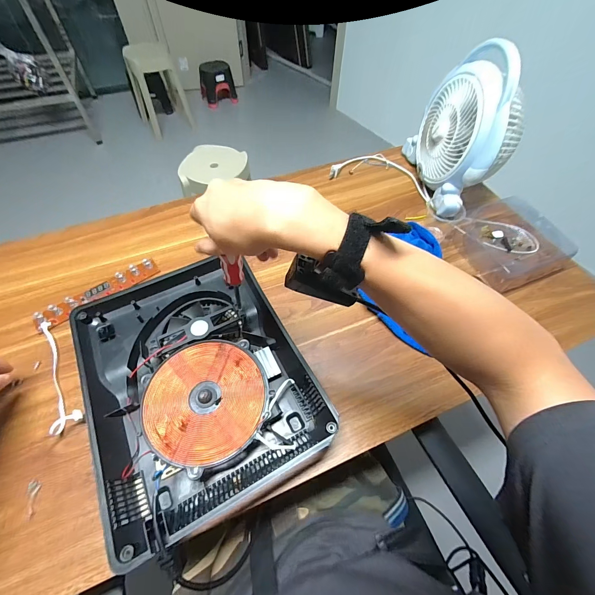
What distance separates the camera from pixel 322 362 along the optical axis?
1.531 feet

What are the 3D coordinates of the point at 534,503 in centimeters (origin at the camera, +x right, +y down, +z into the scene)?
(16.5, 14.4, 21.1)

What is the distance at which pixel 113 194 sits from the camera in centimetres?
222.1

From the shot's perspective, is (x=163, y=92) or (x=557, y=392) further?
(x=163, y=92)

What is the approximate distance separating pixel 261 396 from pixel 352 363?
6.19 inches

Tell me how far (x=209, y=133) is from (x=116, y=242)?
219.1 centimetres

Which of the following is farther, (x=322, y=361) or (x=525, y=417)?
(x=322, y=361)

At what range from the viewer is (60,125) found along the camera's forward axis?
1.959 metres

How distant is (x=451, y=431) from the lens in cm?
49.5

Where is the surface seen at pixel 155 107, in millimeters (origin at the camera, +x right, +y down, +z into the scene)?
(-992, -1328, 2114)

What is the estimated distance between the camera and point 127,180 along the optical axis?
7.307 feet

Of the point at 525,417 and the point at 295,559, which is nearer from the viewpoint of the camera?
the point at 525,417

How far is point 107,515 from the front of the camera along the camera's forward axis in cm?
31.9

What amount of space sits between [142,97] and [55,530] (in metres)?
2.431

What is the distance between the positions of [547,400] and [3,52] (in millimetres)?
2770

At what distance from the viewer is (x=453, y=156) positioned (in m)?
0.604

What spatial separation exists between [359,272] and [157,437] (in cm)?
31.2

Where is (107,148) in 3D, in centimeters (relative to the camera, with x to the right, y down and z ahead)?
(-132.2, -103.6, 211.0)

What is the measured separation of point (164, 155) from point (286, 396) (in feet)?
7.883

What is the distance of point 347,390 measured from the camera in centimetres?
44.9

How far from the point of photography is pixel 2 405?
0.427m

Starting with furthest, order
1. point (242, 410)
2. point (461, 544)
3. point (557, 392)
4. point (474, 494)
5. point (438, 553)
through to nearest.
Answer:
point (438, 553), point (461, 544), point (474, 494), point (242, 410), point (557, 392)

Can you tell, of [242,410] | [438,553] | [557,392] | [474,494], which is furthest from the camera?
[438,553]
